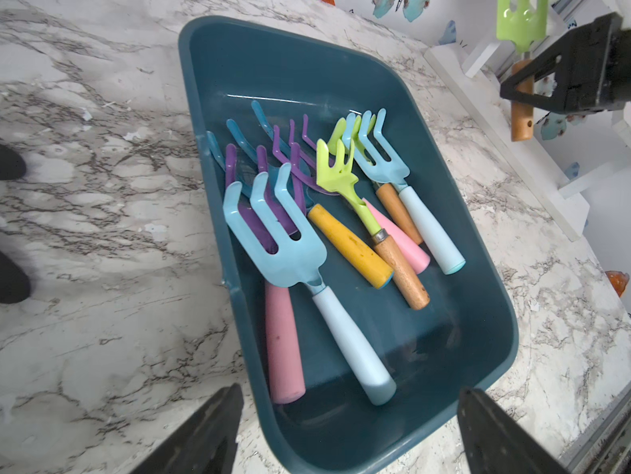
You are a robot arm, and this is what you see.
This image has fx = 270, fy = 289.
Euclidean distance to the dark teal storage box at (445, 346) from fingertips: 22.5 centimetres
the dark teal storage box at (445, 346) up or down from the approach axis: down
